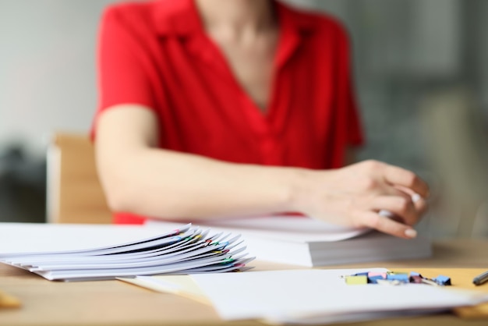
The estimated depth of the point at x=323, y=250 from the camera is 1103 mm.
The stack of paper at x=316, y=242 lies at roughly 1100 mm from the camera.
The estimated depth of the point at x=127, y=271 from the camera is 980 mm.
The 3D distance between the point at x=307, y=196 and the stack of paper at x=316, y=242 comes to 122 mm.
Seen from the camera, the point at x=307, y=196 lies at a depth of 1212 mm.
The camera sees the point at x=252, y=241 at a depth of 1147 mm.
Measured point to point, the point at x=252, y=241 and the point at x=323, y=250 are 89 mm apart.
